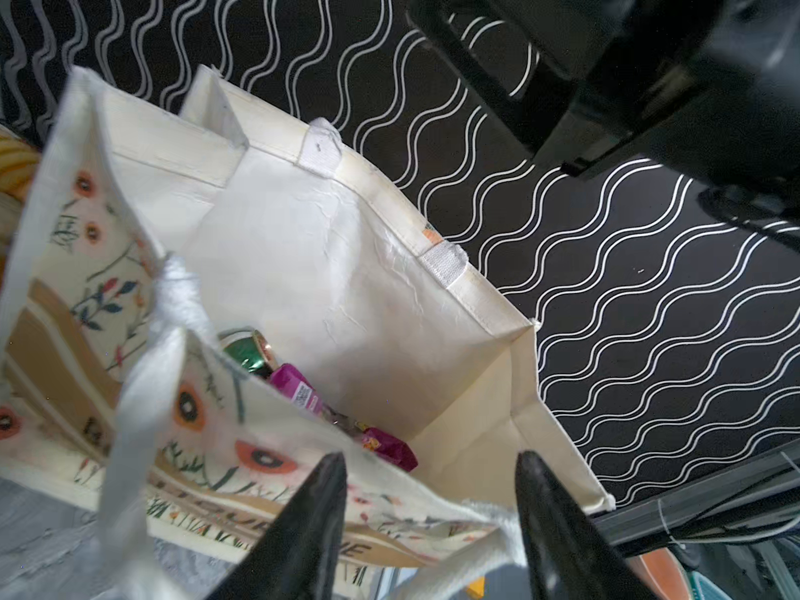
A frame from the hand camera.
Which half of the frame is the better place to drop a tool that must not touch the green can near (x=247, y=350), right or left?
Right
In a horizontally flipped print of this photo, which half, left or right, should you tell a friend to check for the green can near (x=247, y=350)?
Right
